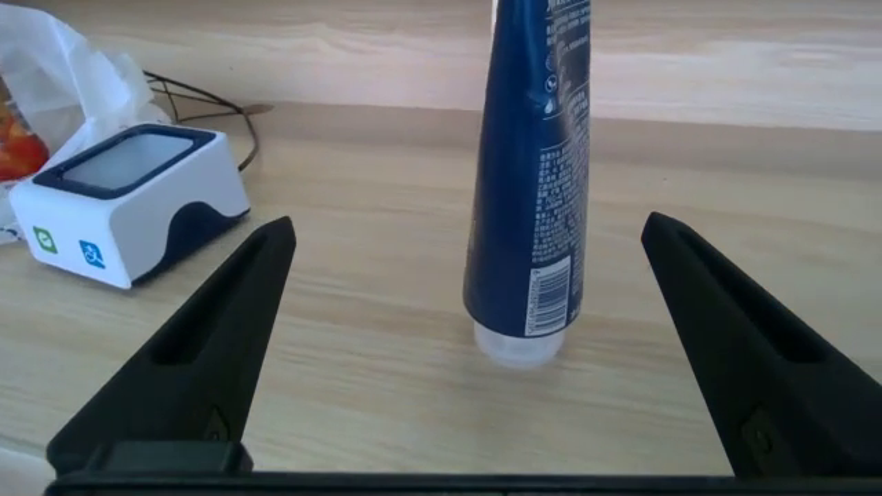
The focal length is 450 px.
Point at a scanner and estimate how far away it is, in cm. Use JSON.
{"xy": [119, 200], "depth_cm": 26.3}
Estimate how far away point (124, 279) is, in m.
0.273
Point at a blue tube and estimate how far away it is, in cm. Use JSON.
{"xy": [535, 179], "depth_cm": 15.4}
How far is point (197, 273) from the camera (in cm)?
30.2
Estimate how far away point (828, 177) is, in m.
0.391
